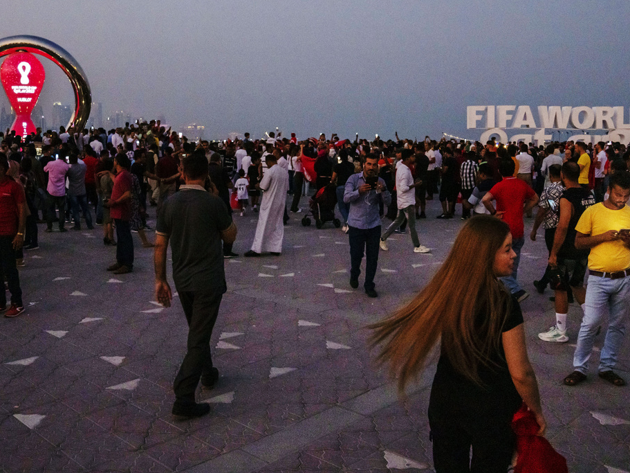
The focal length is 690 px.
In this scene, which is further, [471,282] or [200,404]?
[200,404]

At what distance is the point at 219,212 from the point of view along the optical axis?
5.03 meters

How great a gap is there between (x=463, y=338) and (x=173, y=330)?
486 cm

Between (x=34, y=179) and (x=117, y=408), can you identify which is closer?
(x=117, y=408)

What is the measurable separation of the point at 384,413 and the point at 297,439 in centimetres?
74

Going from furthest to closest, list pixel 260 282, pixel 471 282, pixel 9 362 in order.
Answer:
1. pixel 260 282
2. pixel 9 362
3. pixel 471 282

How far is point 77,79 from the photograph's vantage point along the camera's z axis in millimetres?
29057

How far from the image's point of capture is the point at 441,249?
12.0 meters

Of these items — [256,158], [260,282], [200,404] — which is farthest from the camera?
[256,158]

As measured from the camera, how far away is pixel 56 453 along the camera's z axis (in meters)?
4.36

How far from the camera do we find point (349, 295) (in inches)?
338

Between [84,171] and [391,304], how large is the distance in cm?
804

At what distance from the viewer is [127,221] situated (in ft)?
32.9

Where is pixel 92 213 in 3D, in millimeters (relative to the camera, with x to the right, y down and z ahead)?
(-5813, -596, 17725)

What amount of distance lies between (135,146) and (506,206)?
57.2ft

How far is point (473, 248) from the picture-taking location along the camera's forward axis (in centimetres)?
265

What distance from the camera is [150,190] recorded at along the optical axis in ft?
66.5

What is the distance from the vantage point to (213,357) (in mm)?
6272

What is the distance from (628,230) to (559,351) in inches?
62.6

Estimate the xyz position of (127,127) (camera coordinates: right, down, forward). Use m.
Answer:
(-7.05, -4.11, 25.48)

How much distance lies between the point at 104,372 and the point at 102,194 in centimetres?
713

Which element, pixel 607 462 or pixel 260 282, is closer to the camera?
pixel 607 462

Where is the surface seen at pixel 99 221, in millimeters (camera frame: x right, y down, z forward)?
(-4848, -327, 15267)
